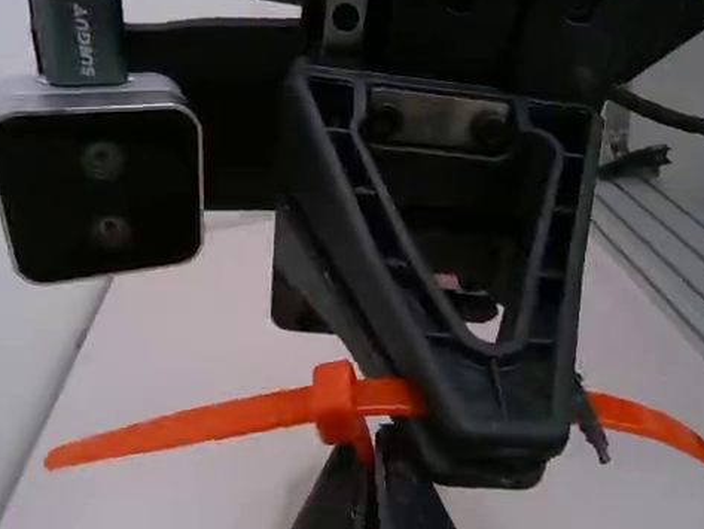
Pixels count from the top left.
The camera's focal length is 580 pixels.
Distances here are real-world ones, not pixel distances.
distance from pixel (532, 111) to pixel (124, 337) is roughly 70.8 centimetres
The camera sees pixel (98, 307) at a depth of 81.6 centimetres.
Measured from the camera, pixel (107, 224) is 12.5 centimetres away.
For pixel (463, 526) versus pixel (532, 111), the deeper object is pixel (463, 526).
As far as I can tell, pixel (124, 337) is 73.6 centimetres from the camera.
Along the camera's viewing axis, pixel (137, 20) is 77.2 centimetres out.
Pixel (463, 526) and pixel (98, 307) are 58.7 centimetres apart.
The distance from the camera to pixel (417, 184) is 12.1 centimetres.
